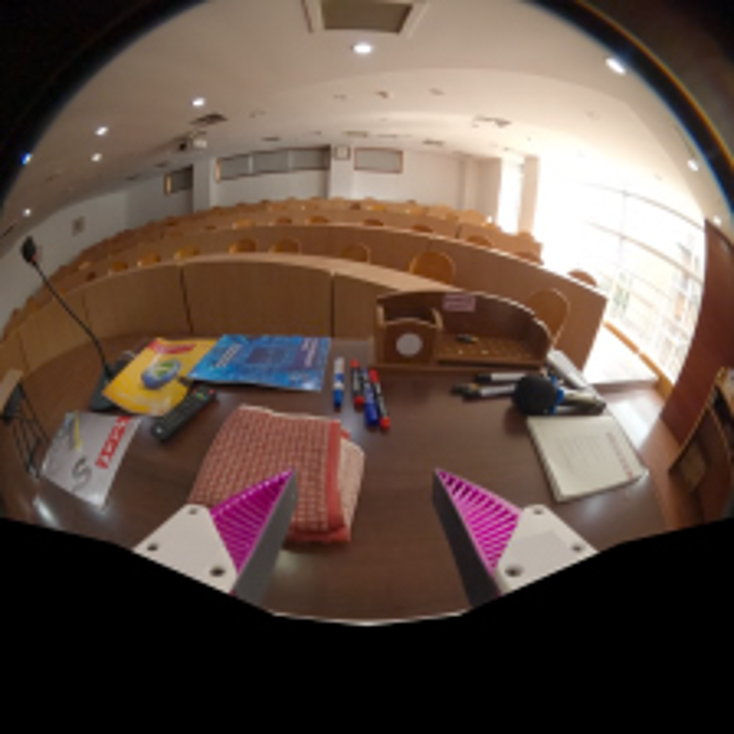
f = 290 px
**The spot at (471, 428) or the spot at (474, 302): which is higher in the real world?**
spot at (474, 302)

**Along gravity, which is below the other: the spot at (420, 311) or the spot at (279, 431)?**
spot at (279, 431)

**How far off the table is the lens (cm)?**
32.9

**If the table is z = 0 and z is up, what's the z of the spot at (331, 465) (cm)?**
4.0

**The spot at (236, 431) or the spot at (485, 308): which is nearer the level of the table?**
spot at (236, 431)

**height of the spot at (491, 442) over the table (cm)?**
0.0

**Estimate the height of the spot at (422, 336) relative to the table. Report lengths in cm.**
7.4

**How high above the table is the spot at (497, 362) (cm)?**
2.2

